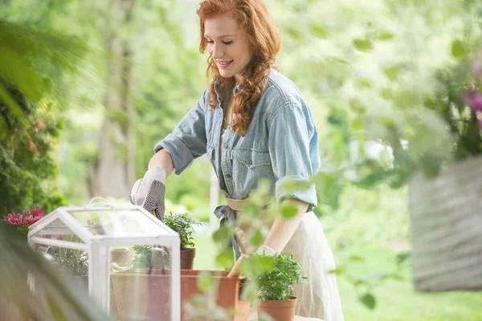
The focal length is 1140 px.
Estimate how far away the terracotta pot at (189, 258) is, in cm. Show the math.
Edge pixels: (188, 248), (188, 269)
True size ≈ 5.7 cm
Apparent size = 269 - 248 = 21 px
Depth = focal length · true size / apparent size = 1140 · 5.7 / 21 = 309.4 cm
